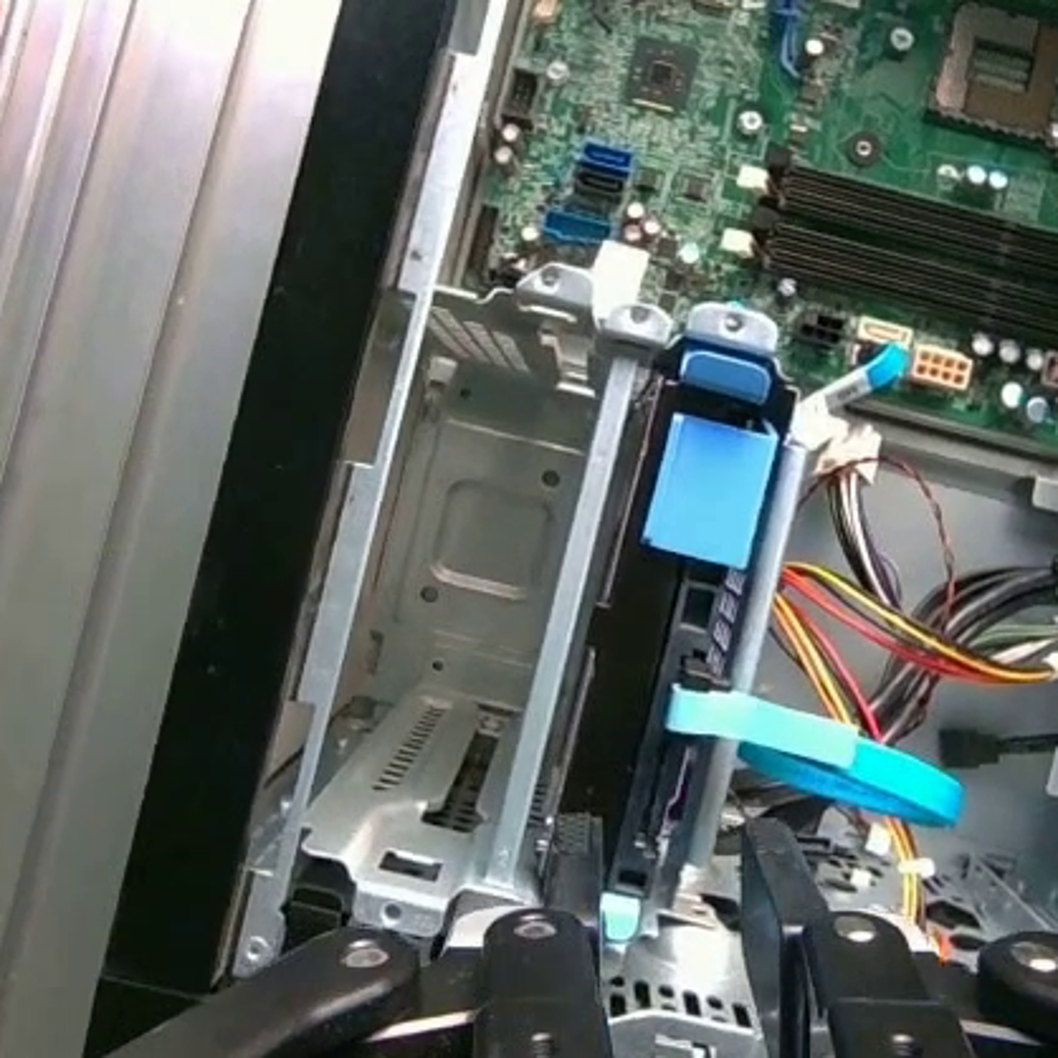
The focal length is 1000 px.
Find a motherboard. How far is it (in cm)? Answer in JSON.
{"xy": [932, 105], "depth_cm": 33.1}
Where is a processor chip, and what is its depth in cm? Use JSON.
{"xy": [1001, 79], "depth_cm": 33.5}
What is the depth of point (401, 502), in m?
0.343
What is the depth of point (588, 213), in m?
0.329
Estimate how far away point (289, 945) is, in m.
0.179
